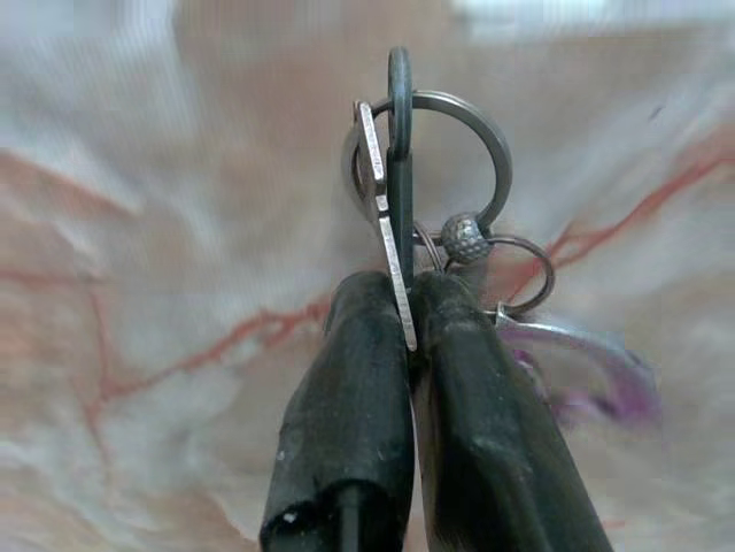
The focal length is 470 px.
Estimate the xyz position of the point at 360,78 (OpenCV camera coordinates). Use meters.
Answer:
(-0.001, -0.040, 0.098)

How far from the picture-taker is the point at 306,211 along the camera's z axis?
0.373 feet

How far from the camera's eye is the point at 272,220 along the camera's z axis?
0.12 meters

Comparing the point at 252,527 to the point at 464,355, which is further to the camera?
the point at 252,527

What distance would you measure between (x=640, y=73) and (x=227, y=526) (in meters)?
0.20

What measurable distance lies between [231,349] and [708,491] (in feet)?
0.64

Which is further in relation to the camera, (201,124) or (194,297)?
(194,297)

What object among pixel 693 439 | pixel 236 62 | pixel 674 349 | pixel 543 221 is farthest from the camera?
pixel 693 439

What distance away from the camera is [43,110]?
3.91 inches

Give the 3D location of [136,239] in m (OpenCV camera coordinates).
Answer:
(-0.058, -0.007, 0.117)

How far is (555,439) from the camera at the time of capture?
61 mm

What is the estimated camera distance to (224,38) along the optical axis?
0.311ft

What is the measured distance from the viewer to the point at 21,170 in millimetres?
106

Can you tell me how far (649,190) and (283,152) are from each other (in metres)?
0.09

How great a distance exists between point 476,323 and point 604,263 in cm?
7.3

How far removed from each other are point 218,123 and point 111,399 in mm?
96

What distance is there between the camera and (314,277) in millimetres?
125

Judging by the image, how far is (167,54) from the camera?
0.10 m

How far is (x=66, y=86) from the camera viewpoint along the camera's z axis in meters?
0.10

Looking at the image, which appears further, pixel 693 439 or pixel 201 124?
pixel 693 439

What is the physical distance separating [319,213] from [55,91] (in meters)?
0.06

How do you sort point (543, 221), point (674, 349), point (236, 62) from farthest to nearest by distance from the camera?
1. point (674, 349)
2. point (543, 221)
3. point (236, 62)

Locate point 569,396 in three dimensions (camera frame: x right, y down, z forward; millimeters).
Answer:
(65, 40, 145)
